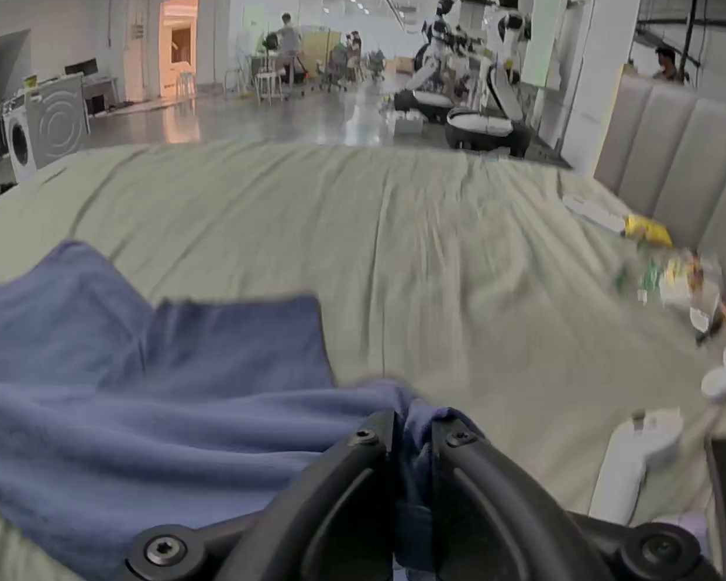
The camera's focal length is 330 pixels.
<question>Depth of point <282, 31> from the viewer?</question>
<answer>4.81 meters.</answer>
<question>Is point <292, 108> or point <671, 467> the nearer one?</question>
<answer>Point <671, 467>.</answer>
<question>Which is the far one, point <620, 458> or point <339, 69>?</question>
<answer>Point <339, 69>.</answer>
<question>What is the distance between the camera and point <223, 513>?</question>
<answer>0.17 meters.</answer>
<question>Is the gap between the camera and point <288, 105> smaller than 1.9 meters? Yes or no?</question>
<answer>No.</answer>
